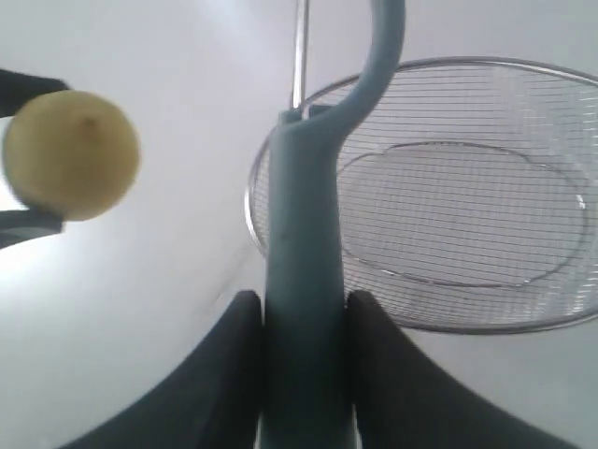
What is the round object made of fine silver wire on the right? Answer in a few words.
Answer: A wire mesh basket
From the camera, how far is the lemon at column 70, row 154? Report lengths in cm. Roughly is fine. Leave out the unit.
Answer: 20
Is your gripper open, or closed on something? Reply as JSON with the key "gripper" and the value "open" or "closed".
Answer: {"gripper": "closed"}
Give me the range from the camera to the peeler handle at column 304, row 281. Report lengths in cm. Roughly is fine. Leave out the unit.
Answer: 10
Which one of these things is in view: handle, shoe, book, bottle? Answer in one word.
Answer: Handle
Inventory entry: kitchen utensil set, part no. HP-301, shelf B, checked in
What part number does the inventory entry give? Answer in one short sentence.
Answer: The part number is HP-301.
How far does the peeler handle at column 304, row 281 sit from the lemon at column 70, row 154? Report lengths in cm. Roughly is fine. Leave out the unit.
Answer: 14
